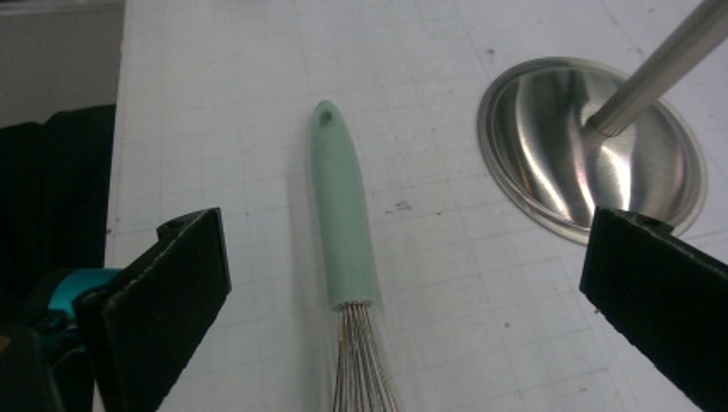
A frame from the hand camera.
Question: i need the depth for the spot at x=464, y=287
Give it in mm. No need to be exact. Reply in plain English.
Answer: The spot at x=464, y=287 sits about 195 mm away.

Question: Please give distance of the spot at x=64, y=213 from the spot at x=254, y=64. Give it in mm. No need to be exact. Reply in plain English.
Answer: Close to 231 mm.

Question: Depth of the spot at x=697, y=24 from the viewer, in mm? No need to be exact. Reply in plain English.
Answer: 160 mm, roughly.

